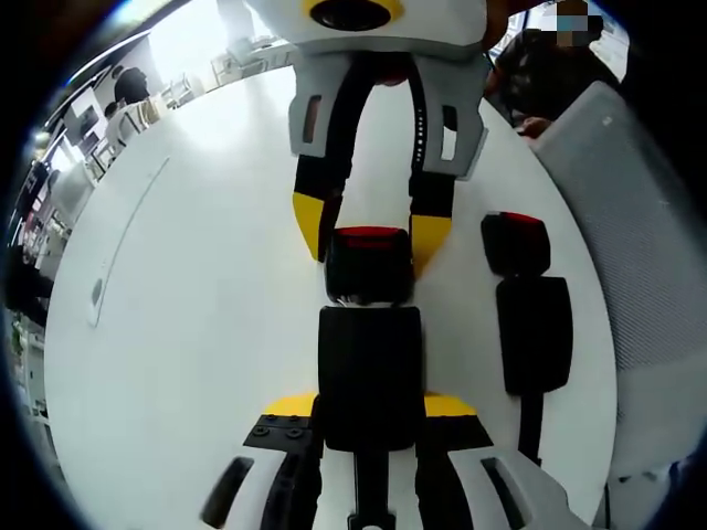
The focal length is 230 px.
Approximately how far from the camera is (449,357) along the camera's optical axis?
12.7 cm

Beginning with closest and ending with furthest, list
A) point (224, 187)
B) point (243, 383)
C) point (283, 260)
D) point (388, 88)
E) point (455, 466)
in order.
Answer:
point (455, 466)
point (243, 383)
point (283, 260)
point (224, 187)
point (388, 88)

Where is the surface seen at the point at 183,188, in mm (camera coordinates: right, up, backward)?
(-212, 111, -198)

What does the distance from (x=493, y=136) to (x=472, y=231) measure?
0.611ft

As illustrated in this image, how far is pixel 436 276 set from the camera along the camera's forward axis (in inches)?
5.84

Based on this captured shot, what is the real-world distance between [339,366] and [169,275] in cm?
17.3

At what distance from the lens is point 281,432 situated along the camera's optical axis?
2.79 inches

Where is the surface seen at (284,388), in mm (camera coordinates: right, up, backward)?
(-47, -62, -121)

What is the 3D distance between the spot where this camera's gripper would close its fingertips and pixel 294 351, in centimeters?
5.0

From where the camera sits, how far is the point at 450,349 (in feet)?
0.42

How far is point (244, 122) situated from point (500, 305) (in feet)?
1.26

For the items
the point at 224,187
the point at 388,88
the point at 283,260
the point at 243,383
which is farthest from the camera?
the point at 388,88

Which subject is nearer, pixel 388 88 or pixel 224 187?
pixel 224 187

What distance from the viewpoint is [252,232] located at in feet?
0.54

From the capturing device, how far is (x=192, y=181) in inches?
7.89

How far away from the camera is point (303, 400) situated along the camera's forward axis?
0.315 ft

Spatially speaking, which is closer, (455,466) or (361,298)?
(455,466)

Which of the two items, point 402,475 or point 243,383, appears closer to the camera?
point 402,475

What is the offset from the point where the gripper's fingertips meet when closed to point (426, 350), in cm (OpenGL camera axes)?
(3.3, 1.8, -1.4)

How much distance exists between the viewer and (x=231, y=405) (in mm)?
115

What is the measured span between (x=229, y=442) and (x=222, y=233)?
6.25 inches

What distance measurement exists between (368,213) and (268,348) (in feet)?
0.38

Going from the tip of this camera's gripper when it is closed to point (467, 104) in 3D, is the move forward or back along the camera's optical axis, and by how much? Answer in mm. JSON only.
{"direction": "back", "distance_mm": 41}

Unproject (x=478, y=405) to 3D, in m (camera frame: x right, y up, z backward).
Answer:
(0.069, -0.074, -0.115)

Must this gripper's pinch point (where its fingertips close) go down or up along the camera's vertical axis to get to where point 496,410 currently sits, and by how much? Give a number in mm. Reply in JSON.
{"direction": "down", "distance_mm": 21}

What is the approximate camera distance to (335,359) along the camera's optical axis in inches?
3.98

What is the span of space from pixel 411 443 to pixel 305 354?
77 millimetres
